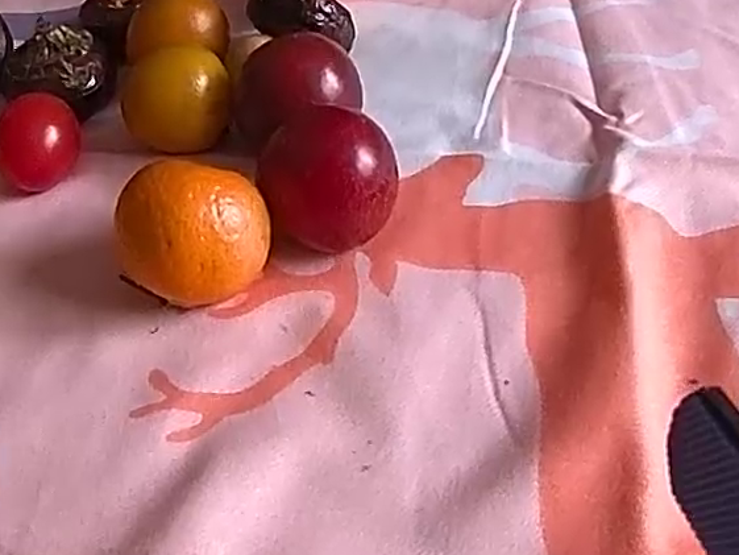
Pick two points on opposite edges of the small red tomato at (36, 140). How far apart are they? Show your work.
Actual size ≈ 3.2 cm
Opposite edges: (36, 92), (36, 193)
Apparent size = 193 - 92 = 101 px
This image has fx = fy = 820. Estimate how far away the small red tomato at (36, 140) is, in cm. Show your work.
Distance = focal length * actual size / apparent size = 820 * 3.2 / 101 = 26.0 cm
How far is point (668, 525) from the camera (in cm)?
15.0
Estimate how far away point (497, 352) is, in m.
0.19
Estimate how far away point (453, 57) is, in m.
0.29
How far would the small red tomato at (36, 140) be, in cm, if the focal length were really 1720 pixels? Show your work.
Distance = focal length * actual size / apparent size = 1720 * 3.2 / 101 = 54.5 cm
